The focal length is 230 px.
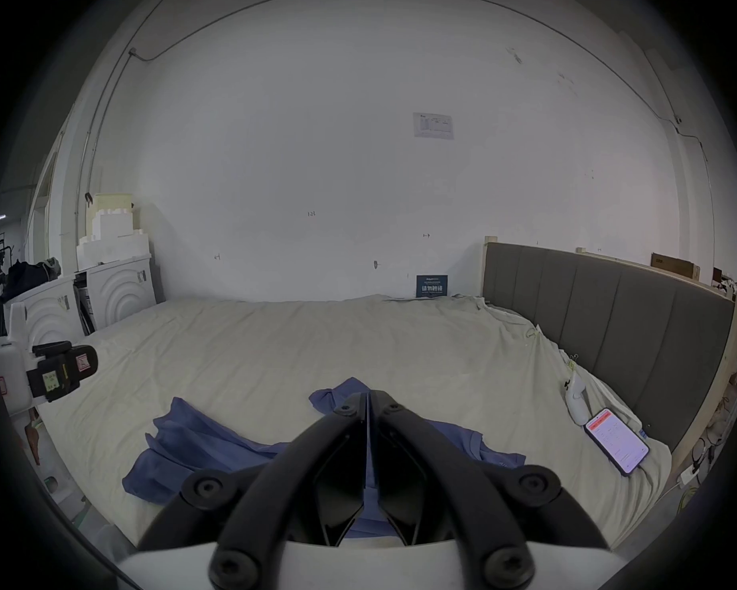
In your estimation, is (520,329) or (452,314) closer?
(520,329)

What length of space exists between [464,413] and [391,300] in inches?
30.42

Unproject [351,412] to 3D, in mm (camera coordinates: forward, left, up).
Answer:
(84, 7, -48)

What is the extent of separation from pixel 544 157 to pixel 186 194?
235.2 cm

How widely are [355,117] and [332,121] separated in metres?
0.124

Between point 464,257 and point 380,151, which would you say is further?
point 464,257

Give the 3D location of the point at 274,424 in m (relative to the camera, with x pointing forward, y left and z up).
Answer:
(0.363, 0.178, -0.246)

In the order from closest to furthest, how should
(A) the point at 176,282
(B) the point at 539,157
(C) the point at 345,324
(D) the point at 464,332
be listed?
1. (D) the point at 464,332
2. (C) the point at 345,324
3. (B) the point at 539,157
4. (A) the point at 176,282

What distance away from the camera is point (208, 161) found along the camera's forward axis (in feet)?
3.414

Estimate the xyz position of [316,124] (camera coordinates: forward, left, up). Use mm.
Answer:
(1000, 289, 936)

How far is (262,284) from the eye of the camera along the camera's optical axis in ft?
4.057

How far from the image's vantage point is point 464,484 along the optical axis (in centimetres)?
4.2

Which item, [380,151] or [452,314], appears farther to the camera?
[380,151]

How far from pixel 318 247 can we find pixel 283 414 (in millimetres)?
936

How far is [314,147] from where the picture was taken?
3.406 feet

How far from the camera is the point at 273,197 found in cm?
111.3

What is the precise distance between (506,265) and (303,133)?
1231mm

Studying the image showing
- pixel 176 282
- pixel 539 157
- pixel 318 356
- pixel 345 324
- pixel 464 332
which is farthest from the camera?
pixel 176 282

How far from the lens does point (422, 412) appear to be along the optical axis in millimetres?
398

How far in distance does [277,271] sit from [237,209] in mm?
456

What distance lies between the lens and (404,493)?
66 millimetres

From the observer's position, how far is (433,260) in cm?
118.5

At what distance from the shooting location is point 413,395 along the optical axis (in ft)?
1.458
